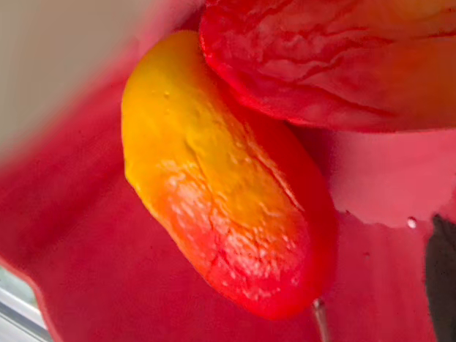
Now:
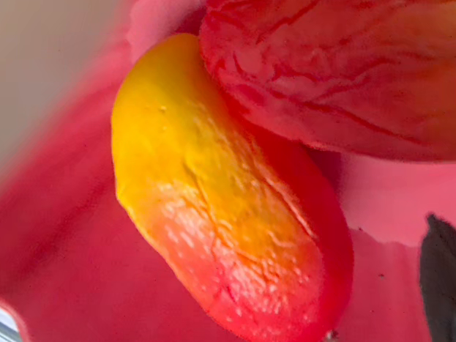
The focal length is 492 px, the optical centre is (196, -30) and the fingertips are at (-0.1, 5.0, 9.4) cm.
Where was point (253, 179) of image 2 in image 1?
[246, 156]
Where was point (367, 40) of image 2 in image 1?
[338, 26]
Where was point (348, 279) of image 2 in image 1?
[332, 252]
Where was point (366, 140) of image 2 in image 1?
[339, 114]
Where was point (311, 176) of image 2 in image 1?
[297, 153]
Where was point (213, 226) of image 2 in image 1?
[210, 197]
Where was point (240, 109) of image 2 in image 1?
[234, 93]
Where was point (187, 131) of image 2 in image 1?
[188, 113]
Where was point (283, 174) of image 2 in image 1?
[272, 152]
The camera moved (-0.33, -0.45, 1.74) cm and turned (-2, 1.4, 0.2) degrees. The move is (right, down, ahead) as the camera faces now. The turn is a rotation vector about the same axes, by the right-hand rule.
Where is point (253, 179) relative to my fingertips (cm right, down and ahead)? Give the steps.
Match in image 1: (246, 156)
Lens distortion: small
Corrected for the turn = (246, 156) rotated by (2, -1.4, -0.2) degrees = (234, 136)
Parallax in y = 136 - 179 = -43 px
Pixels from centre = 136 - (-30) = 166 px
Depth = (focal length · move down - pixels from centre · move ahead) / parallax = (492 · (-0.45) - 166 · 1.74) / (-43) = (-221.4 - 288.84) / (-43) = -510.24 / (-43) = 11.9 cm
Right of the camera ≈ 1.4 cm
Down from the camera ≈ 4.8 cm
Offset = (right, down, depth) - fingertips = (1.4, 4.8, 11.9) - (-0.1, 5.0, 9.4) = (1.5, -0.2, 2.5) cm
Between the fingers? no
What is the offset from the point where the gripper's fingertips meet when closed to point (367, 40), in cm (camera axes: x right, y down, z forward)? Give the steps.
Match in image 1: (338, 26)
Lens distortion: small
Corrected for the turn = (338, 26) rotated by (2, -1.4, -0.2) degrees = (325, 8)
Parallax in x = 325 - 367 = -42 px
Pixels from centre = 325 - 196 = 129 px
Depth = (focal length · move right - pixels from centre · move ahead) / parallax = (492 · (-0.33) - 129 · 1.74) / (-42) = (-162.36 - 224.46) / (-42) = -386.82 / (-42) = 9.2 cm
Right of the camera = (x - centre x) · depth / focal length = (367 - 196) · 9.2 / 492 = 3.2 cm
Down from the camera = (y - centre y) · depth / focal length = (40 - (-30)) · 9.2 / 492 = 1.3 cm
Offset = (right, down, depth) - fingertips = (3.2, 1.3, 9.2) - (-0.1, 5.0, 9.4) = (3.3, -3.7, -0.2) cm
Between the fingers? no
